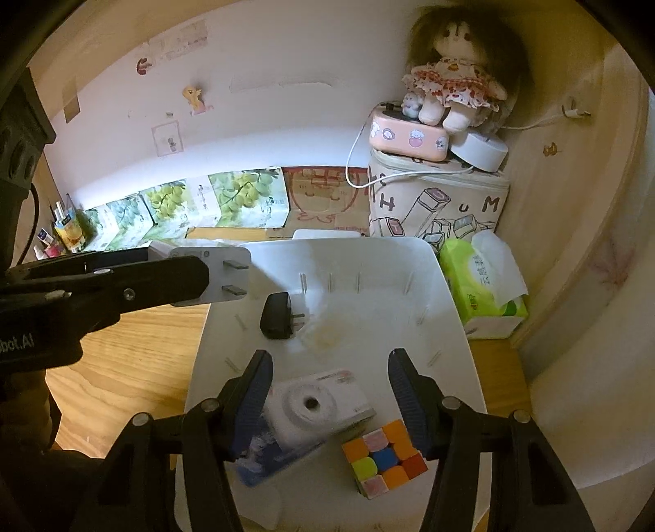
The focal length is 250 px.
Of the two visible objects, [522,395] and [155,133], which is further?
[155,133]

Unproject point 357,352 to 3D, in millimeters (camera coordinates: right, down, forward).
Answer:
(30, 73, 286)

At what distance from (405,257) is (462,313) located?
0.099m

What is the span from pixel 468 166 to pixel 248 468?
41.5 cm

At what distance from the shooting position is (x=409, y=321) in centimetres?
31.2

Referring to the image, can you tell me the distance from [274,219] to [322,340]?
10.97 inches

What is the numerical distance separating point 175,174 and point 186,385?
41.6 cm

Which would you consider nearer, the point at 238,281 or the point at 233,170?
the point at 238,281

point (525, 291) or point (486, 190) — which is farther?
point (486, 190)

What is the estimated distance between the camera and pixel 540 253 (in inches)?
8.69

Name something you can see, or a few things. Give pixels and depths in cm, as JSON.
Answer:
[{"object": "printed fabric bag", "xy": [438, 205], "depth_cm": 29.3}, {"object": "black charger", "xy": [276, 315], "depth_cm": 29.5}, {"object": "blue card", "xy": [266, 458], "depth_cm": 16.7}, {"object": "bin", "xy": [389, 314], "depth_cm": 32.0}, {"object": "green tissue pack", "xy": [483, 287], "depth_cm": 26.1}, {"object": "colour cube", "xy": [383, 456], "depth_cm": 16.5}]

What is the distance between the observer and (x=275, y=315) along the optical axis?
0.296m

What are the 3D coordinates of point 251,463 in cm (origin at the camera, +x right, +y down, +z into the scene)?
(-6.5, 14.2, 16.2)

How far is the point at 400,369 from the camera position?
9.8cm

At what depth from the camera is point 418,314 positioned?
1.018 feet

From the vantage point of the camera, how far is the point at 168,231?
47.5 cm

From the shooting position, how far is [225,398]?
0.077m

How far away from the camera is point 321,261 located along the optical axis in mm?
311
